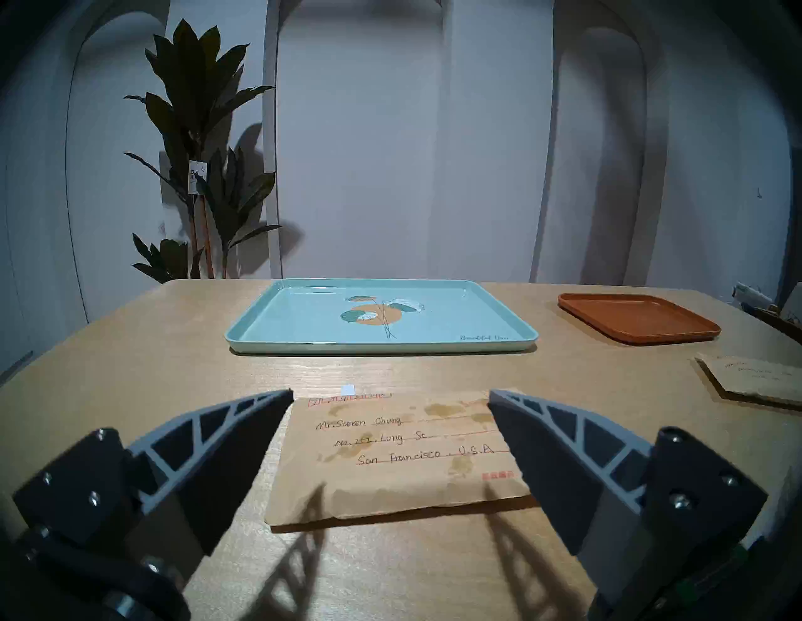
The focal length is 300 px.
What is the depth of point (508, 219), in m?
1.460
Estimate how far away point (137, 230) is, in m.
1.381
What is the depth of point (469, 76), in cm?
122.6
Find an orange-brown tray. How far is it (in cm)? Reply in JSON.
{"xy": [636, 320], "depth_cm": 42.8}
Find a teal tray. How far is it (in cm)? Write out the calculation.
Position in the image: (302, 315)
Edges: (241, 316), (517, 316)
Size in pixels = 517 - 241 = 276 px
Real size ≈ 34.4 cm
Distance from the camera = focal length · real size / size in pixels = 300 · 34.4 / 276 = 37.4 cm
